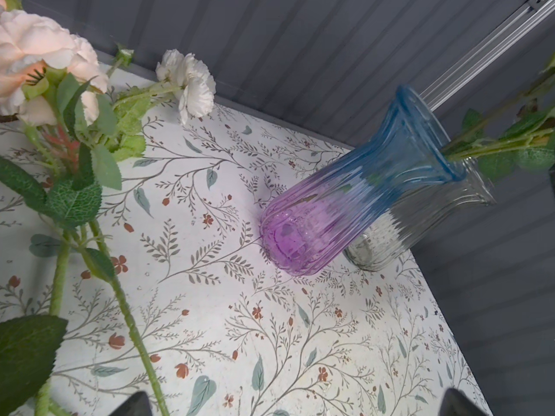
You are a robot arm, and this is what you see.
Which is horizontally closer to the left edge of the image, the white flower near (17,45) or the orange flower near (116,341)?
The white flower
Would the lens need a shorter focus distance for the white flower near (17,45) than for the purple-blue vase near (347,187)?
Yes
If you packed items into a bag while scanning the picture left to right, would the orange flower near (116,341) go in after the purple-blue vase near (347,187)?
No
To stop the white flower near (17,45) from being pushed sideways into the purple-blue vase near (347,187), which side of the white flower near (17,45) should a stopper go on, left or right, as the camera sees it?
Right
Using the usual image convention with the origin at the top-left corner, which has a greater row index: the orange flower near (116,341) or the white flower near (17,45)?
The orange flower
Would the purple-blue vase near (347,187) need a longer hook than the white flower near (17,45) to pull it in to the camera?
Yes
